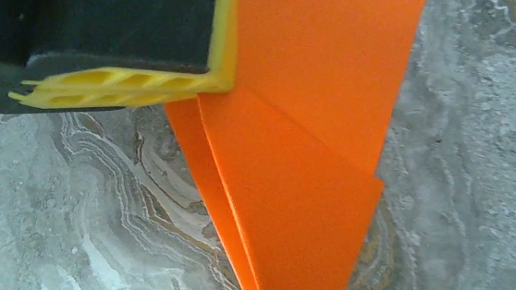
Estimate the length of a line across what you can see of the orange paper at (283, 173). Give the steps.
True size ≈ 8.5 cm
Edges: (182, 150), (379, 195)
Size in the image = sqrt((379 - 182)^2 + (195 - 150)^2) = 202 px
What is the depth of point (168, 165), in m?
0.160
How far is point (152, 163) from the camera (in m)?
0.161
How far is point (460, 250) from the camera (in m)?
0.147
